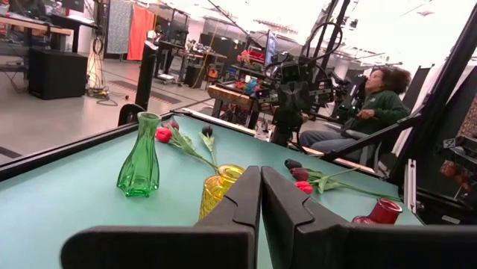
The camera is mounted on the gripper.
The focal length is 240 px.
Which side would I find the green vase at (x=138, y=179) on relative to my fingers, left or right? left
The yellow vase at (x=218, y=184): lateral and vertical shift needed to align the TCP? left 4.1 cm, then down 11.9 cm
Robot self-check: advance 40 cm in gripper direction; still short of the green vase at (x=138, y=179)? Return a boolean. false
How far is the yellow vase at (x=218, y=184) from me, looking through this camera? around 33.1 cm
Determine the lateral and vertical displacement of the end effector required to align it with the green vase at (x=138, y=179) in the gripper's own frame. left 17.0 cm, then down 13.7 cm
